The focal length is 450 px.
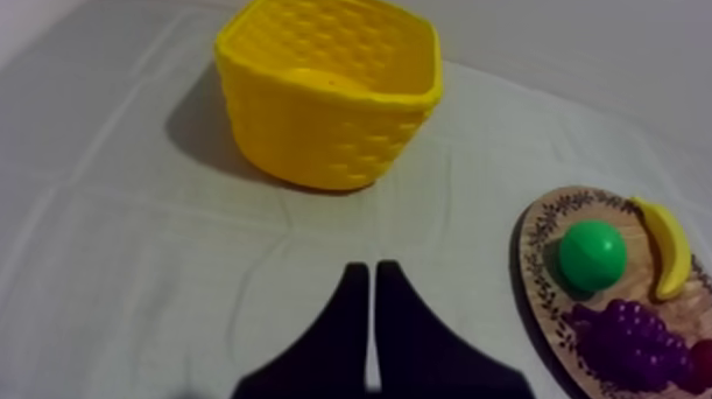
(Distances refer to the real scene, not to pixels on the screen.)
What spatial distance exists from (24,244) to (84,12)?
481 mm

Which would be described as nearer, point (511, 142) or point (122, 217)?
point (122, 217)

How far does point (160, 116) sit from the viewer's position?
1.472 feet

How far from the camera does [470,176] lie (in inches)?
19.52

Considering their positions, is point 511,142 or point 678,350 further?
point 511,142

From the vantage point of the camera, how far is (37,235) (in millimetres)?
304

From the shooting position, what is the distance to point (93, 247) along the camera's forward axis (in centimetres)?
31.2

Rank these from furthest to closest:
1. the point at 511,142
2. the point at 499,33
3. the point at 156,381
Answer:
the point at 499,33 → the point at 511,142 → the point at 156,381

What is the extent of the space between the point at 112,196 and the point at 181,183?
65mm

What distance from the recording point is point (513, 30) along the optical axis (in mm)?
662

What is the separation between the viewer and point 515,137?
58.9 centimetres

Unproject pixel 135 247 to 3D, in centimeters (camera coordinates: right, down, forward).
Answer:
(-17.4, 3.8, 32.5)

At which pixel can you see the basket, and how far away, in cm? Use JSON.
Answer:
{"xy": [324, 136], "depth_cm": 36.1}

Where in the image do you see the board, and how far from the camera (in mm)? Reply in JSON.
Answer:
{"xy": [532, 265], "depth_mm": 390}

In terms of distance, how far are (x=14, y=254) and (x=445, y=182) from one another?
0.423 meters

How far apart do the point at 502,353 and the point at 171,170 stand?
331 millimetres

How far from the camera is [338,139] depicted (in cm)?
36.3

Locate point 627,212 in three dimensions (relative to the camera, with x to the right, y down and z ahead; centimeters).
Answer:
(34.7, 1.8, 50.1)

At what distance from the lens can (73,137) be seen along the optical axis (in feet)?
1.287
